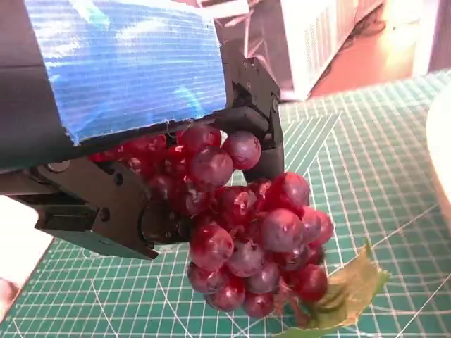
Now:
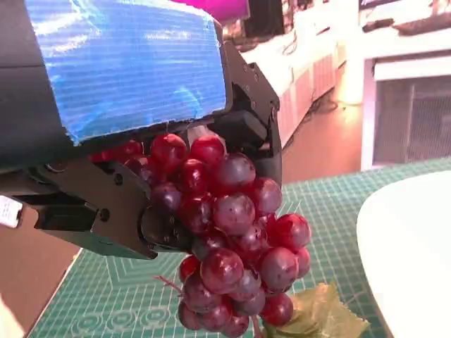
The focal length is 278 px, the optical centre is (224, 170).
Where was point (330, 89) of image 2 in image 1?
[378, 6]
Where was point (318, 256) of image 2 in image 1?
[364, 174]
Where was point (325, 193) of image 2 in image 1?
[373, 102]
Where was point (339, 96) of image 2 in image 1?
[388, 13]
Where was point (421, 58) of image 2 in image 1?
out of view
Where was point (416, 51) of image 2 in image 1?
out of view
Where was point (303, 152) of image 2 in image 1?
[342, 82]
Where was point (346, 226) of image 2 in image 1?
[401, 138]
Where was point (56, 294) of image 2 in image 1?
hidden
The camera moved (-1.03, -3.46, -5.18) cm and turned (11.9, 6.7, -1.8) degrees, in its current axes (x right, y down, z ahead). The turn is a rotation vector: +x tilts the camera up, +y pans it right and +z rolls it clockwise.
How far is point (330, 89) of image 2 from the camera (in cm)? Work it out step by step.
Match in image 1: (378, 6)
Lens distortion: small
With the camera's turn undone = (378, 6) rotated by (-11.9, -6.7, 1.8) degrees = (330, 86)
Disparity in y = 86 − 89 = -3 px, too small to triangulate
Depth by eye ≈ 319.0 cm
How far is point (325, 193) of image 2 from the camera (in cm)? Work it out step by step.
Match in image 1: (373, 102)
Lens distortion: small
With the camera's turn undone = (373, 102) rotated by (-11.9, -6.7, 1.8) degrees = (331, 167)
Disparity in y = 167 − 193 = -26 px
Pixels from centre = 167 − 170 = -3 px
Depth = (focal length × move down − pixels from centre × move ahead) / disparity = (278 × (-3.46) − (-3) × (-5.18)) / (-26) = (-961.88 − 15.54) / (-26) = -977.42 / (-26) = 37.6 cm
